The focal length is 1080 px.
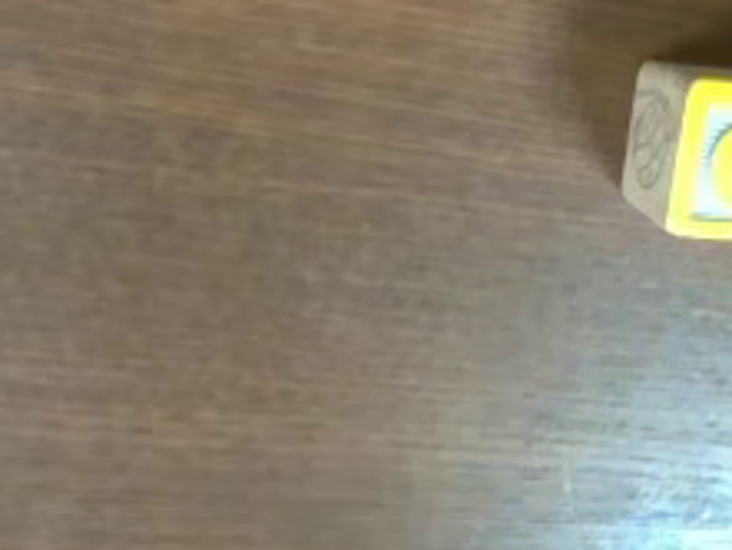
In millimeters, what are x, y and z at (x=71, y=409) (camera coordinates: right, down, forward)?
(-60, 27, 233)

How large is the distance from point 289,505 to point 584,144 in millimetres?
101

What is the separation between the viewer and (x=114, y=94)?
21.5cm

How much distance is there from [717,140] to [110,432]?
5.41 inches

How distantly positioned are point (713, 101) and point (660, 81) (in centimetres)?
1.6

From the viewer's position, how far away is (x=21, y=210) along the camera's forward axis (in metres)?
0.22

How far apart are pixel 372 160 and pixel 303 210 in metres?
0.02

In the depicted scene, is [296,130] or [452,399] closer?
[296,130]

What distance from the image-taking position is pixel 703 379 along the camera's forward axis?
0.24m

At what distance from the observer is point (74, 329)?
0.750 ft

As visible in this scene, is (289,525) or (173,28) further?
(289,525)

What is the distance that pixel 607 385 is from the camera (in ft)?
0.79

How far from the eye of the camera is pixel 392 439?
0.24 meters

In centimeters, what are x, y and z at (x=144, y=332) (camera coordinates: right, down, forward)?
(-4.5, 1.1, 23.0)

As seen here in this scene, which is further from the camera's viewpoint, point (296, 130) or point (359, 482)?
point (359, 482)

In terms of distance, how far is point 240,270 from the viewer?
0.23 meters

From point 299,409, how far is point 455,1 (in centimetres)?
9.2

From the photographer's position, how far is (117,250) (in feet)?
0.73

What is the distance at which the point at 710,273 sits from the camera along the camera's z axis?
23.4 cm

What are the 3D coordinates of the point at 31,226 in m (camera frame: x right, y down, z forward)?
(-0.066, -0.010, 0.222)

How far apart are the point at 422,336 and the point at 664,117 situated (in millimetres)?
70
